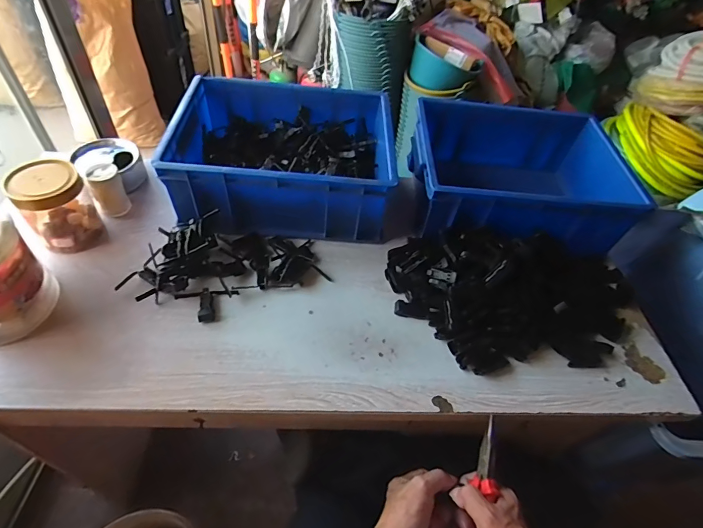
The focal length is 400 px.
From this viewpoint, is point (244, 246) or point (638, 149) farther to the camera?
point (638, 149)

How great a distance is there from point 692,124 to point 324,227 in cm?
176.0

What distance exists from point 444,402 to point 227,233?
15.65 inches

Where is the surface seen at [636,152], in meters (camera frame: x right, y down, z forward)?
(1.302, -0.508, 1.813)

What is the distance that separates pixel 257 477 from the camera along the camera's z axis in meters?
1.079

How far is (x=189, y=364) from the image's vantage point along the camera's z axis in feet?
1.613

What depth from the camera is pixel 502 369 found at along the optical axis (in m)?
0.533

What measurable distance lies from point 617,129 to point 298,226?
1.821 meters

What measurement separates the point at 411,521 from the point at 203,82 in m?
0.722

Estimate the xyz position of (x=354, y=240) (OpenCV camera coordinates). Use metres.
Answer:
(0.005, -0.038, 0.643)

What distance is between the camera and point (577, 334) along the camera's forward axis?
571 mm

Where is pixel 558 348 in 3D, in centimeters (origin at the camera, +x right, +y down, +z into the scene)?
(28.6, 11.7, 54.9)

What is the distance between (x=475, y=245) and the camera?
1.937ft

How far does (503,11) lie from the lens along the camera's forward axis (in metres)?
2.029

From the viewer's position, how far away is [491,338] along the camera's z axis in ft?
1.769

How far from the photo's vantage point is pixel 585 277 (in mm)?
645

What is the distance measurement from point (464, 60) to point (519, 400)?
1350 mm

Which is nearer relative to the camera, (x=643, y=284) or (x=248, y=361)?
(x=248, y=361)

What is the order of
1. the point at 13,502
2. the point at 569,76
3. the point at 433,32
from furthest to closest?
the point at 569,76, the point at 433,32, the point at 13,502

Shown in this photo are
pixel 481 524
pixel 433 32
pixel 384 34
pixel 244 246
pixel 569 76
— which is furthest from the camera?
pixel 569 76

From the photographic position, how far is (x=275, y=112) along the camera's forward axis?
725 millimetres

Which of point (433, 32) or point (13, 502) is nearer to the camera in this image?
point (13, 502)

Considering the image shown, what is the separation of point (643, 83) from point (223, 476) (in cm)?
220.9
